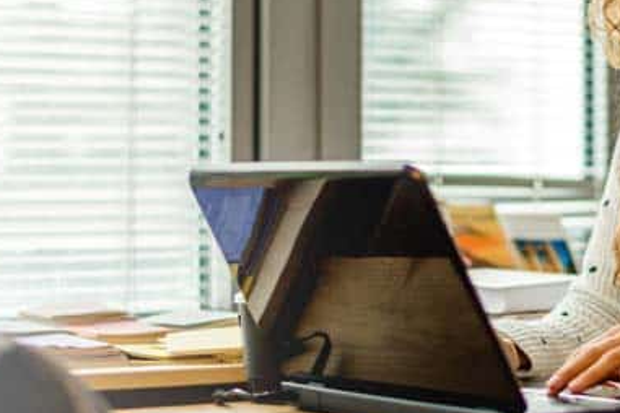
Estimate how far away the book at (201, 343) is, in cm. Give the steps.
Opposite edges: (163, 346), (243, 339)
True span ≈ 10.0 cm
Span in the image = √((243 - 163)² + (346 - 339)²) = 80 px
Focal length ≈ 1460 px
Distance = focal length × true span / span in the image = 1460 × 10.0 / 80 = 182.5 cm
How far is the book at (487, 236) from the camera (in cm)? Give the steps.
Opposite edges: (442, 205), (521, 265)
True span ≈ 17.8 cm
Span in the image = √((521 - 442)² + (265 - 205)²) = 99 px
Distance = focal length × true span / span in the image = 1460 × 17.8 / 99 = 262.5 cm
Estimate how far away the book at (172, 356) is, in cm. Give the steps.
Opposite edges: (120, 352), (242, 353)
True span ≈ 14.7 cm
Span in the image = √((242 - 120)² + (353 - 352)²) = 122 px
Distance = focal length × true span / span in the image = 1460 × 14.7 / 122 = 175.9 cm
